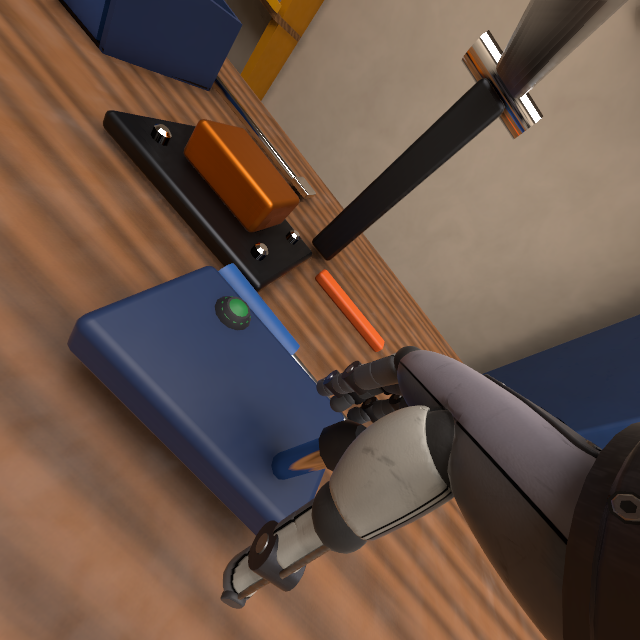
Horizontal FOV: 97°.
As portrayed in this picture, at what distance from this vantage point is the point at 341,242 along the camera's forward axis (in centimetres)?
48.9

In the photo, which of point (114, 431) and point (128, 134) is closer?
point (114, 431)

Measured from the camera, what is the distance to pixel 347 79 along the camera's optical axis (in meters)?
2.057

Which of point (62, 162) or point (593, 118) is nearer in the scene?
point (62, 162)

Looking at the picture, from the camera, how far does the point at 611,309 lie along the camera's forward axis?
6.872 ft

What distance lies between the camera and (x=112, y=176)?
0.303m

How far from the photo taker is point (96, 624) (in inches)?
5.93

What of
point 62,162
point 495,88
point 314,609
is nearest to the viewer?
point 314,609

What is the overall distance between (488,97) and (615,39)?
7.451 ft

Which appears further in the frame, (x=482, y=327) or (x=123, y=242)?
(x=482, y=327)

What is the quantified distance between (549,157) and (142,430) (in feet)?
8.546

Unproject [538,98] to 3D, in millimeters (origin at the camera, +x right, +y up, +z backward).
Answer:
(1370, 1389, -1755)

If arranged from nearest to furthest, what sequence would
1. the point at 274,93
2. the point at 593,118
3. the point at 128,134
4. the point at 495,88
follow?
the point at 128,134 → the point at 495,88 → the point at 593,118 → the point at 274,93

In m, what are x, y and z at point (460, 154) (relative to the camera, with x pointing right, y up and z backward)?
(1.011, 1.190, -2.013)

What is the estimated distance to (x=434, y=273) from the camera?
2.431 meters

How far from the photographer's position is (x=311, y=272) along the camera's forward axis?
503 mm

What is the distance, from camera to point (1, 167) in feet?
0.754

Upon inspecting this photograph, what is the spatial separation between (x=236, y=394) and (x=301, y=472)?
7.0 cm

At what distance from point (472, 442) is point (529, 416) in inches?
0.57

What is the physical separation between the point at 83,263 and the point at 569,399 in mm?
2170

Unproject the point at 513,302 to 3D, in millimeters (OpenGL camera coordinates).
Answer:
(1597, 144, -2310)

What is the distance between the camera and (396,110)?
6.673 ft

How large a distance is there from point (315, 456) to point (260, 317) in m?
0.171
